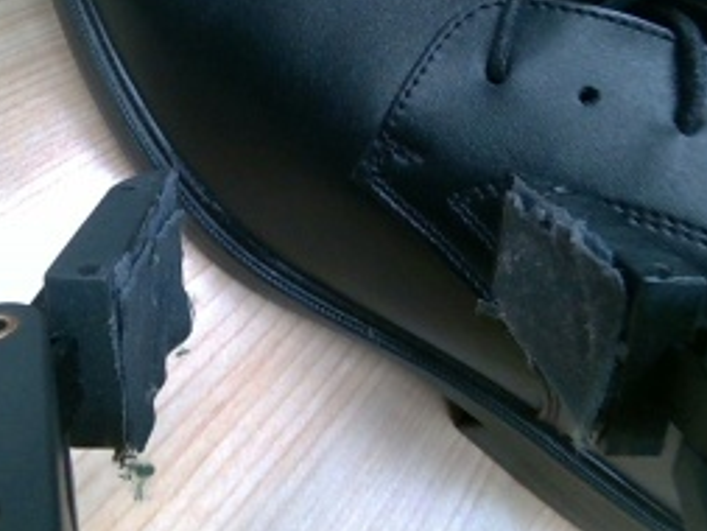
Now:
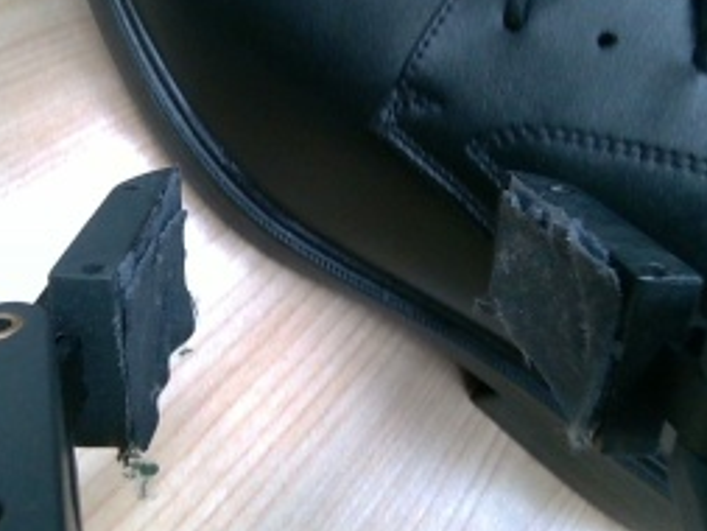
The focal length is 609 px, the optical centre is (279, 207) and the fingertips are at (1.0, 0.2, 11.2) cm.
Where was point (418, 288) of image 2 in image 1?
[402, 326]
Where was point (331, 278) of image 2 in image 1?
[315, 313]
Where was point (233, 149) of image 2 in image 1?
[215, 189]
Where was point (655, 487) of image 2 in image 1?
[631, 513]
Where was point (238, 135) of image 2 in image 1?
[220, 176]
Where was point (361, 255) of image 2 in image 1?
[345, 294]
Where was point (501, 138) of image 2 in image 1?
[483, 192]
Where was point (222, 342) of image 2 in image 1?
[207, 379]
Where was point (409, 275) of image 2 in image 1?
[392, 314]
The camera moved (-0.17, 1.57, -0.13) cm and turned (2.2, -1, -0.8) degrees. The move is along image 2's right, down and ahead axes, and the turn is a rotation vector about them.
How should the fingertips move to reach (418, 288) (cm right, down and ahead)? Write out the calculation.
In image 1: (402, 326)
Lens distortion: small
Corrected for the turn = (402, 326) rotated by (-2.2, 1, 0.8) degrees = (412, 353)
Shift in y = 353 - 288 = 65 px
Pixels from centre = 353 - 207 = 146 px
Depth = (focal length × move down - pixels from centre × move ahead) / shift = (609 × 1.57 - 146 × (-0.13)) / 65 = (956.13 - (-18.98)) / 65 = 975.11 / 65 = 15.0 cm
Right of the camera = (x - centre x) × depth / focal length = (418 - 279) × 15.0 / 609 = 3.4 cm
Down from the camera = (y - centre y) × depth / focal length = (288 - 207) × 15.0 / 609 = 2.0 cm
From the fingertips = (right, down, depth) - fingertips = (3.4, 2.0, 15.0) - (1.0, 0.2, 11.2) = (2.4, 1.8, 3.8) cm
Between the fingers? no
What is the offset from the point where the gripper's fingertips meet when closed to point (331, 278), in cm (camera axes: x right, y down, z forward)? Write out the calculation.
In image 1: (315, 313)
Lens distortion: small
Corrected for the turn = (315, 313) rotated by (-2.2, 1, 0.8) degrees = (324, 338)
Shift in y = 338 - 278 = 60 px
Pixels from centre = 338 - 207 = 131 px
Depth = (focal length × move down - pixels from centre × move ahead) / shift = (609 × 1.57 - 131 × (-0.13)) / 60 = (956.13 - (-17.03)) / 60 = 973.16 / 60 = 16.2 cm
Right of the camera = (x - centre x) × depth / focal length = (331 - 279) × 16.2 / 609 = 1.4 cm
Down from the camera = (y - centre y) × depth / focal length = (278 - 207) × 16.2 / 609 = 1.9 cm
From the fingertips = (right, down, depth) - fingertips = (1.4, 1.9, 16.2) - (1.0, 0.2, 11.2) = (0.4, 1.7, 5.0) cm
Between the fingers? no
